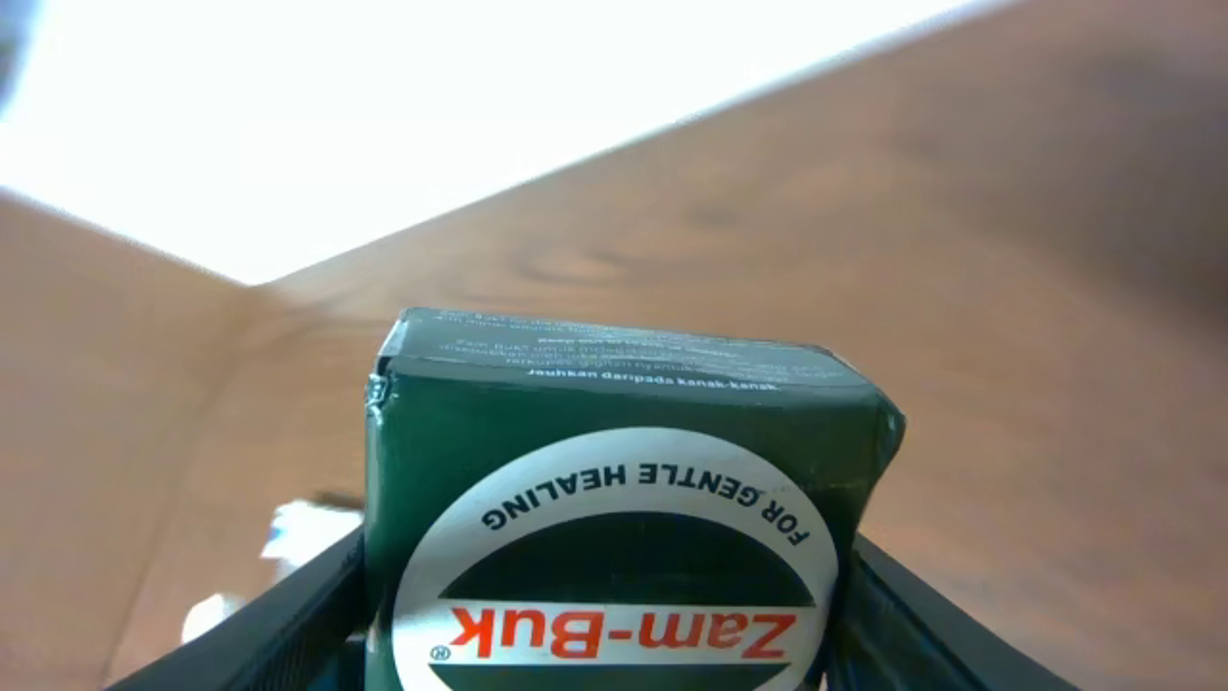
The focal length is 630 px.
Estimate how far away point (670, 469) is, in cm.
7.3
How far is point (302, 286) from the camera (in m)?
0.91
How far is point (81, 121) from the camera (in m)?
0.66
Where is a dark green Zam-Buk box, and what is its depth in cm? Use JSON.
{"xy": [624, 473], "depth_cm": 7.3}
